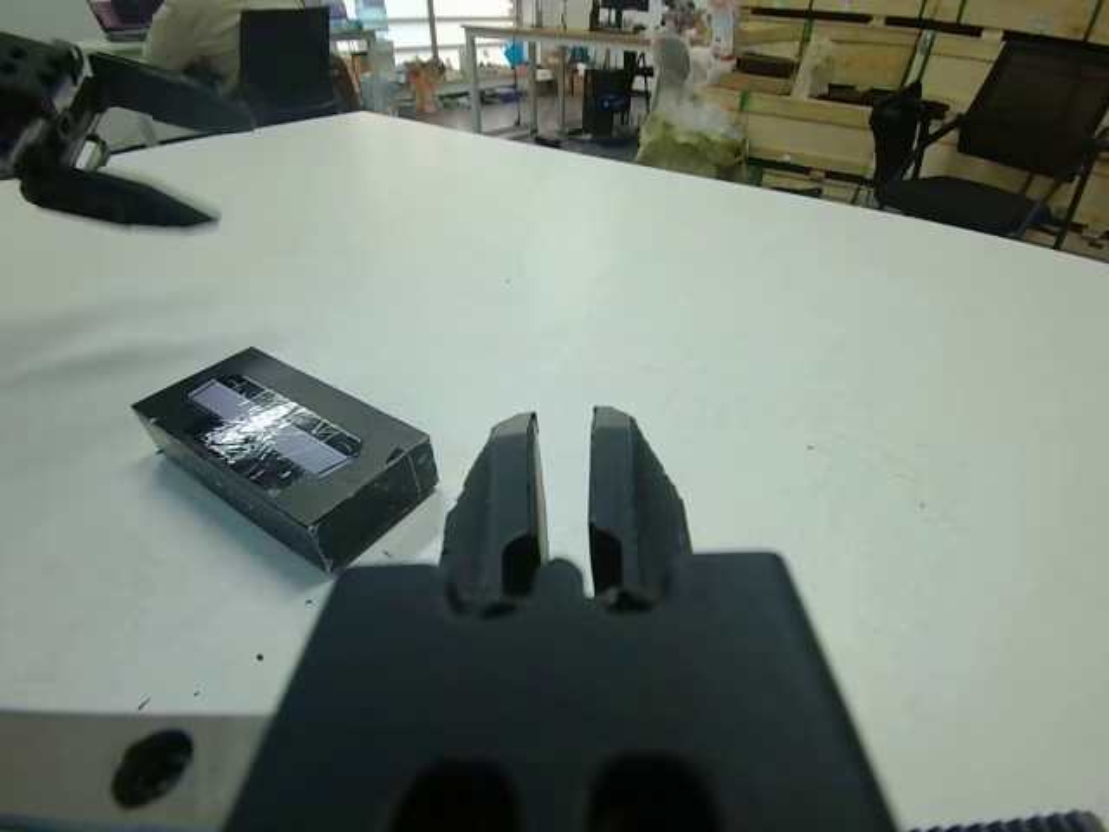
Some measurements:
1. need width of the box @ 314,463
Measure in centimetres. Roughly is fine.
Around 6cm, I'd say.
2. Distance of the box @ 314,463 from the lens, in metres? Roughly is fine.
Its depth is about 0.19m.
